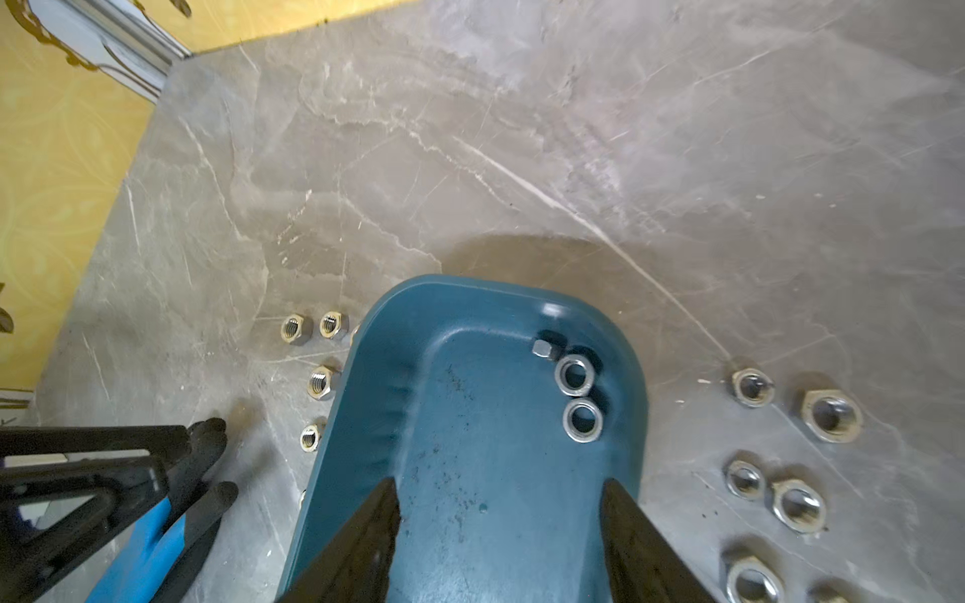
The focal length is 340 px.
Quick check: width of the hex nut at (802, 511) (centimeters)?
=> That'd be about 2.6cm.
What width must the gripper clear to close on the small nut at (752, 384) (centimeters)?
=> I'd estimate 2.1cm.
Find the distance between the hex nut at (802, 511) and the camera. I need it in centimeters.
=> The depth is 16.7cm.
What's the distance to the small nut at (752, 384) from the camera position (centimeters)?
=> The camera is 18.6cm from the small nut at (752, 384).
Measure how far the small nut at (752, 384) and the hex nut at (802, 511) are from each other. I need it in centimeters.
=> It's about 5.9cm.
